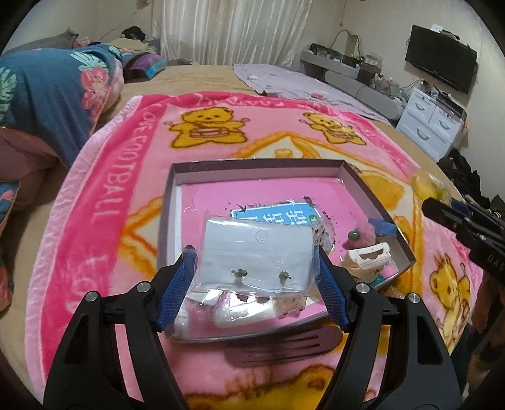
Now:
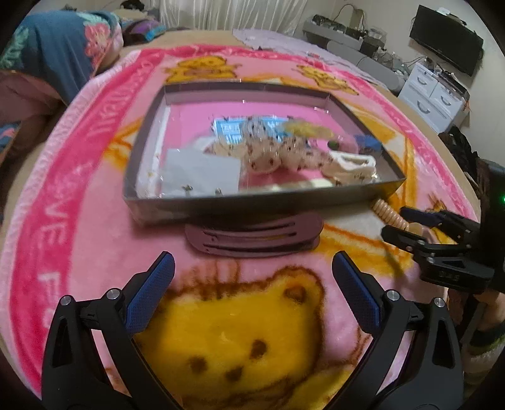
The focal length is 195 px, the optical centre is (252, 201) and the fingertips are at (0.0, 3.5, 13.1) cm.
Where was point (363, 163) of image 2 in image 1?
[378, 254]
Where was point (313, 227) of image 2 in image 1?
[334, 340]
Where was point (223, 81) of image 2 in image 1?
[234, 151]
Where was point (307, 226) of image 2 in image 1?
[328, 338]
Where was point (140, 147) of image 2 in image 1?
[164, 250]
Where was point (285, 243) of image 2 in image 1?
[310, 353]
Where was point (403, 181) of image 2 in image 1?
[413, 262]
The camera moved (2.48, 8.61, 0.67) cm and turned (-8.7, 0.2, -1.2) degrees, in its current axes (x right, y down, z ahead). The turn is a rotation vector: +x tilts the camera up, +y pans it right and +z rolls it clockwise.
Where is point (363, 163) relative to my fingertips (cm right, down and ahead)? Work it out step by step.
Same point in image 1: (378, 254)
Lens distortion: too large to triangulate
Depth by eye ≈ 20.6 cm
Right of the camera ≈ 13.6 cm
Down from the camera ≈ -4.6 cm
From the fingertips = (right, down, depth) - fingertips = (13.6, -4.6, 20.6) - (0.0, 3.5, 13.1) = (13.6, -8.1, 7.5) cm
If I closed now, would that point be between the fingertips? no
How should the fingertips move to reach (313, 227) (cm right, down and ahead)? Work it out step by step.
Same point in image 1: (334, 340)
Lens distortion: too large to triangulate
Depth by eye ≈ 14.6 cm
Right of the camera ≈ 4.8 cm
Down from the camera ≈ 2.1 cm
From the fingertips = (right, down, depth) - fingertips = (4.8, 2.1, 14.6) - (0.0, 3.5, 13.1) = (4.8, -1.4, 1.5) cm
If I closed now, would that point be between the fingertips? no
